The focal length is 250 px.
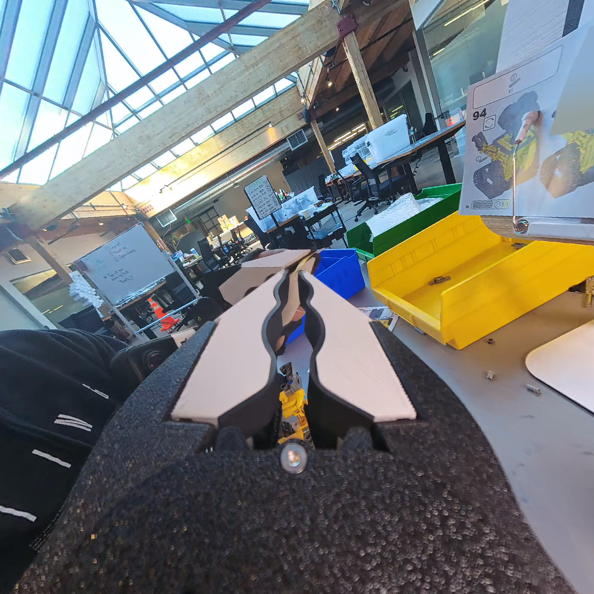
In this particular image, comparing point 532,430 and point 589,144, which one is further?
point 532,430

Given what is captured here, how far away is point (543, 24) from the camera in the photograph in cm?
19.6

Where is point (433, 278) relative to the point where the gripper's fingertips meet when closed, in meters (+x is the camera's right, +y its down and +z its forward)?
(0.276, -0.023, 0.350)

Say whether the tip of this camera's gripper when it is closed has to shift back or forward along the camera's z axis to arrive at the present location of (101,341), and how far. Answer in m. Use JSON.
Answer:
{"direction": "forward", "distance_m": 0.189}

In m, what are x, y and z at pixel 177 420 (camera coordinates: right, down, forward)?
(-0.030, 0.031, 0.063)

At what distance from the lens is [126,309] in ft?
10.585

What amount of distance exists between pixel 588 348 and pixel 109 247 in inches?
134.82

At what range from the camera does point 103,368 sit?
312 mm

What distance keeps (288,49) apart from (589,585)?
20.606 ft

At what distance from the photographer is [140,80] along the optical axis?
4.112 m

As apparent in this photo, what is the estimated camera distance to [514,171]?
0.224 meters

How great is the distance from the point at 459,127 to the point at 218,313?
142.03 inches

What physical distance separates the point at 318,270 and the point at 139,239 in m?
2.636

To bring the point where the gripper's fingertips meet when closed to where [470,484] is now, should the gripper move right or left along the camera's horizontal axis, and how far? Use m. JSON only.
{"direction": "right", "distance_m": 0.036}

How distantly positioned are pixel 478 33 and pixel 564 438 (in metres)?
5.982

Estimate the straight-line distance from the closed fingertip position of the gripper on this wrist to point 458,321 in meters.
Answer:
0.262

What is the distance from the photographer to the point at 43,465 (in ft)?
0.702

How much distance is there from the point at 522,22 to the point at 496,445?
37.0 cm

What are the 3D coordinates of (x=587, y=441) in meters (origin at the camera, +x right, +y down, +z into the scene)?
(0.236, 0.117, 0.202)

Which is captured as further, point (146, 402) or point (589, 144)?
point (589, 144)

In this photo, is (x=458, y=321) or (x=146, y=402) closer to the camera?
(x=146, y=402)

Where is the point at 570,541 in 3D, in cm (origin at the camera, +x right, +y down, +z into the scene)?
(18.3, 16.4, 16.6)

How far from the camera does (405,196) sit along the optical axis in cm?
71.1

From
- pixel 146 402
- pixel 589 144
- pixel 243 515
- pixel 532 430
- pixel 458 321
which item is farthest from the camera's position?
pixel 458 321

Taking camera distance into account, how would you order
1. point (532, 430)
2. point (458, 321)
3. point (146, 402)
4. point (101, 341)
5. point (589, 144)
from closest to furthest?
1. point (146, 402)
2. point (589, 144)
3. point (532, 430)
4. point (458, 321)
5. point (101, 341)

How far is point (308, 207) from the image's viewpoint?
2.877 m

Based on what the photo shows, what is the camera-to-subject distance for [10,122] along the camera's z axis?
13.956 feet
